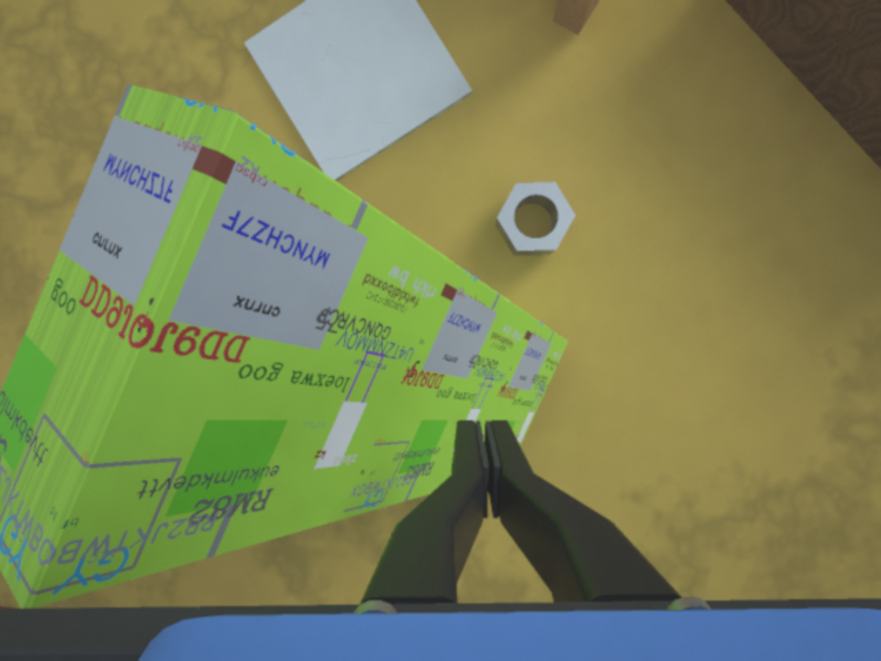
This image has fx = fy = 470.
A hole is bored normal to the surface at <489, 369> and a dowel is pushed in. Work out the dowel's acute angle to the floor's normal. ~64°
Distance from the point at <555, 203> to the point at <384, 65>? ~113 millimeters
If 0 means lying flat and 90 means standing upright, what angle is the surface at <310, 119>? ~0°
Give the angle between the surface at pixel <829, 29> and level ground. ~90°
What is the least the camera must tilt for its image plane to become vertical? ~87°
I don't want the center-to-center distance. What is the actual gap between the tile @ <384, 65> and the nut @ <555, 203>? ~55 millimeters
